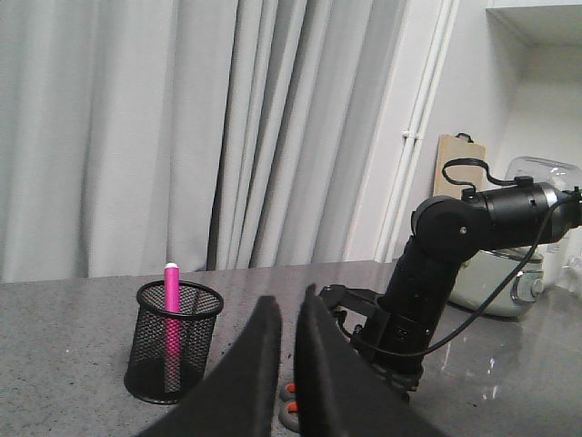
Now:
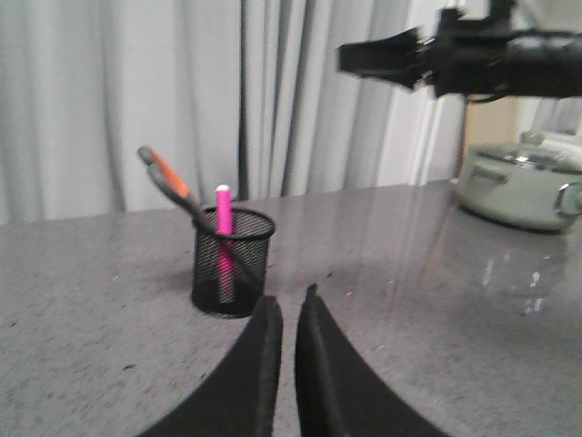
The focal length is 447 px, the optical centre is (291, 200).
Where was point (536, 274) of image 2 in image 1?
[491, 361]
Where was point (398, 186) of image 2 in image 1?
[365, 261]
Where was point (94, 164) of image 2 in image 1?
[60, 228]
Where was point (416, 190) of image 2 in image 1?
[381, 267]
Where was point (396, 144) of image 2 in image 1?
[364, 220]
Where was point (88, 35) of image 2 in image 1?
[71, 106]
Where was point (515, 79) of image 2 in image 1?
moved
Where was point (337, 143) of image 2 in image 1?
[307, 217]
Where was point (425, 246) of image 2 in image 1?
hidden
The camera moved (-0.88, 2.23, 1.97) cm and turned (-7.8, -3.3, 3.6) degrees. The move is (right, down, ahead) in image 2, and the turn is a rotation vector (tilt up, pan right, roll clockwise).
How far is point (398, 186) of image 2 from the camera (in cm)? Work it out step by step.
Match in image 1: (365, 261)
Lens distortion: small
Without the rotation = (365, 261) rotated by (7.8, 3.3, -3.6) degrees = (393, 195)
Disparity in y = 195 − 186 = 9 px, too small to triangulate
Depth ≈ 114.6 cm
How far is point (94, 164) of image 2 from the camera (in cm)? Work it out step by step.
Match in image 1: (60, 228)
Lens distortion: small
Without the rotation = (60, 228) rotated by (7.8, 3.3, -3.6) degrees = (92, 180)
Disparity in y = 180 − 164 = 16 px
Pixels from centre = 180 − 200 = -20 px
Depth = (focal length × move down − pixels from centre × move ahead) ÷ disparity = (447 × 2.23 − (-20) × 1.97) ÷ 16 = (996.81 − (-39.4)) ÷ 16 = 1036.21 ÷ 16 = 64.8 cm
